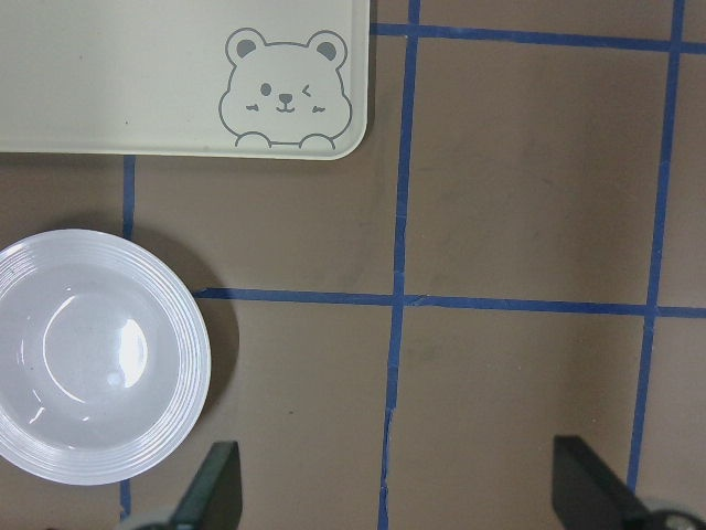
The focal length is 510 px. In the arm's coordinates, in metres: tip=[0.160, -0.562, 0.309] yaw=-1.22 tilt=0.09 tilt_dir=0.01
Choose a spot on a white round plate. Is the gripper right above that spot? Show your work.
White round plate: at (94, 360)
Going straight down, the gripper lands at: (360, 317)
Error right in the picture ≈ -0.243 m
Error up in the picture ≈ -0.032 m
Picture right, in the arm's axes = (cos(yaw), sin(yaw)) = (cos(-1.22), sin(-1.22)) = (0.344, -0.939)
Picture up, in the arm's axes = (-sin(yaw), cos(yaw)) = (0.939, 0.344)
Move = error right × picture right + error up × picture up = -0.243 × (0.344, -0.939) + (-0.032) × (0.939, 0.344) = (-0.114, 0.217) m
Goal = tip + move = (0.160, -0.562) + (-0.114, 0.217) = (0.046, -0.345) m
Distance to move = √((-0.114)² + 0.217²) = 0.245 m
Lined up (within 0.02 m)? 0.245 ≥ 0.02, so no
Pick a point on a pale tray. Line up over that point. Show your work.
Pale tray: at (134, 89)
Going straight down, the gripper lands at: (360, 317)
Error right in the picture ≈ -0.192 m
Error up in the picture ≈ 0.206 m
Picture right, in the arm's axes = (cos(yaw), sin(yaw)) = (cos(-1.22), sin(-1.22)) = (0.344, -0.939)
Picture up, in the arm's axes = (-sin(yaw), cos(yaw)) = (0.939, 0.344)
Move = error right × picture right + error up × picture up = -0.192 × (0.344, -0.939) + 0.206 × (0.939, 0.344) = (0.127, 0.251) m
Goal = tip + move = (0.160, -0.562) + (0.127, 0.251) = (0.287, -0.311) m
Distance to move = √(0.127² + 0.251²) = 0.281 m
Lined up already (within 0.02 m)? 0.281 ≥ 0.02, so no
